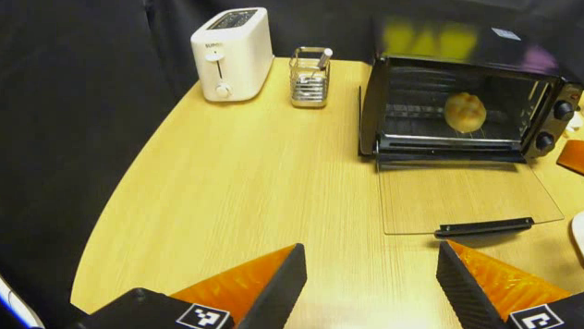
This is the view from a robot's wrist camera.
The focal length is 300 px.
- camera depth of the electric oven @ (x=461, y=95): 37.3 centimeters
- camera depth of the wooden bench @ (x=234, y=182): 42.3 centimeters
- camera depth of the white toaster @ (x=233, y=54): 47.6 centimeters
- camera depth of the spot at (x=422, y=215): 34.8 centimeters
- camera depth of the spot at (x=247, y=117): 53.1 centimeters
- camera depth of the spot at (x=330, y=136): 47.6 centimeters
